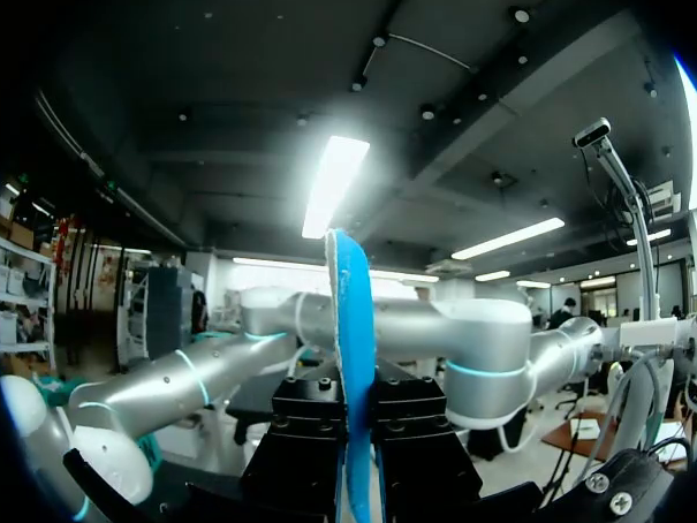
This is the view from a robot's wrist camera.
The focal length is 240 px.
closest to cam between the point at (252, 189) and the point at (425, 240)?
the point at (252, 189)
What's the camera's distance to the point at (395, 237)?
4.92 m
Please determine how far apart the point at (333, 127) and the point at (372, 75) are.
0.80 m
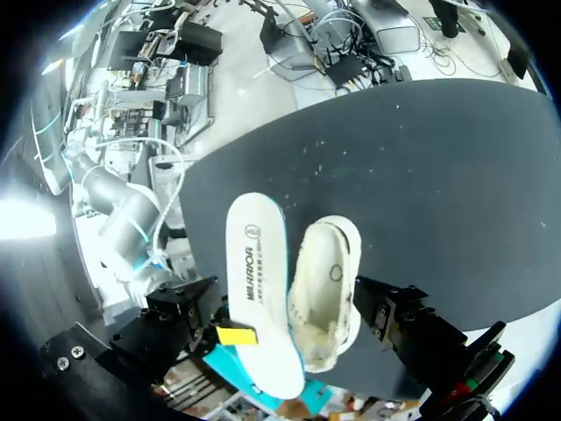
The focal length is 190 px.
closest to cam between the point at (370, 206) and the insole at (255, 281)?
the insole at (255, 281)
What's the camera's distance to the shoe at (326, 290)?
0.28 m
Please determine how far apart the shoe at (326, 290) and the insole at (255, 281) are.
0.17 m
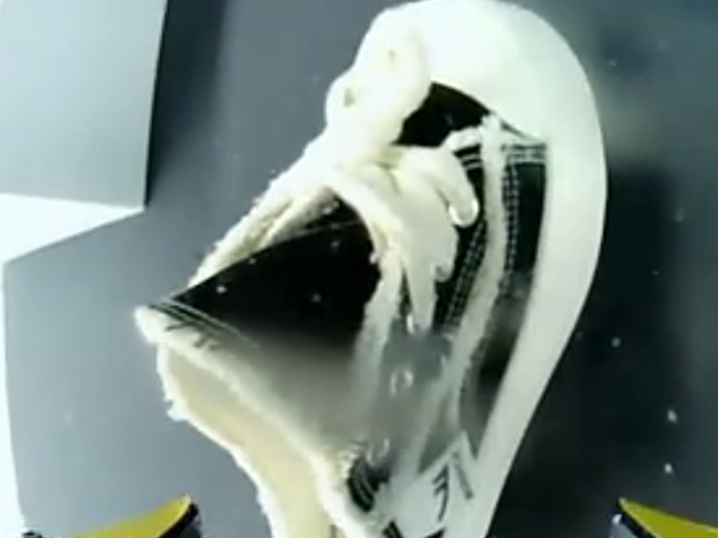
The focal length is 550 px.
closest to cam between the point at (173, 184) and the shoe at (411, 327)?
the shoe at (411, 327)
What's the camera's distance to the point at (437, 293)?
0.15 m
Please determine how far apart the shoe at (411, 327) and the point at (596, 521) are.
0.12 m
